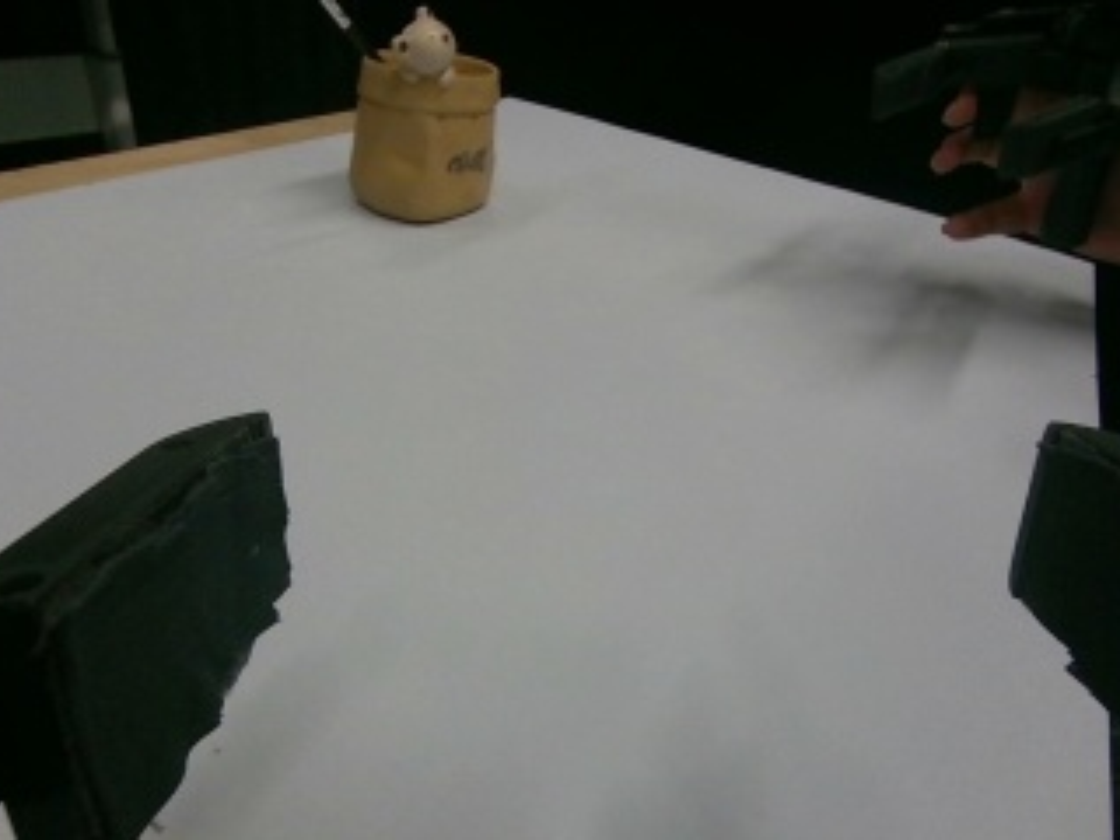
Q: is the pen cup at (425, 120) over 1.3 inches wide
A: yes
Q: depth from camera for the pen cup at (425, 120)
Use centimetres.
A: I'd estimate 39.5 centimetres.
